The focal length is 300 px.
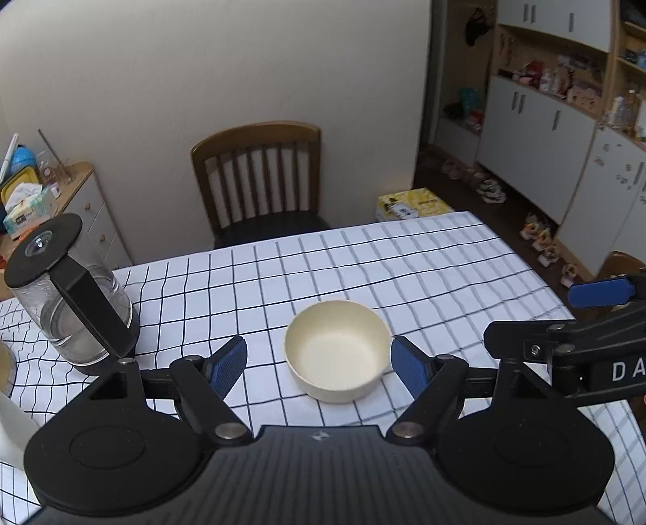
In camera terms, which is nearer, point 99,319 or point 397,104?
point 99,319

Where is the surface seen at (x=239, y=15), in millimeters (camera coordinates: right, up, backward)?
(-251, 787, -668)

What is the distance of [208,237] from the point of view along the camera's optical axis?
1167 mm

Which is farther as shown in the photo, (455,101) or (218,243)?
(455,101)

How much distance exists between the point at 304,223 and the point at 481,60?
2.488 m

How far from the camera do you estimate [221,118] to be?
88.8 centimetres

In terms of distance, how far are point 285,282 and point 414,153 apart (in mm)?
1024

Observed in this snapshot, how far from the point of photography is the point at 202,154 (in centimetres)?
88.0

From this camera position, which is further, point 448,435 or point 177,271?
point 177,271

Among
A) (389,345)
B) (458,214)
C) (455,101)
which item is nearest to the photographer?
(389,345)

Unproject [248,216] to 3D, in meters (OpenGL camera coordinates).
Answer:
(-0.277, 0.200, -1.137)

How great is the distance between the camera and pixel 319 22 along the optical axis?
748 millimetres

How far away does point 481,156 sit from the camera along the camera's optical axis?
2168 mm

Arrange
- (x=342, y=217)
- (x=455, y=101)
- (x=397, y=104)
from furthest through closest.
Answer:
(x=455, y=101), (x=342, y=217), (x=397, y=104)

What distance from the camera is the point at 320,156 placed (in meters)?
1.091

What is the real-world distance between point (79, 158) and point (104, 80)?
0.983 ft

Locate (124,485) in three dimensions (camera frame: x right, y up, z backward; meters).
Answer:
(-0.036, -0.039, -0.035)

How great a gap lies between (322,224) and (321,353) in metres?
0.800

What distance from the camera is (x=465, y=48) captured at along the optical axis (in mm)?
2071

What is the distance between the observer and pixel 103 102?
2.269 feet

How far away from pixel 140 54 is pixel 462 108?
8.845 feet

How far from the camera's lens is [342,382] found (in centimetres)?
32.3

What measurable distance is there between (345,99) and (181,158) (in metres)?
0.614
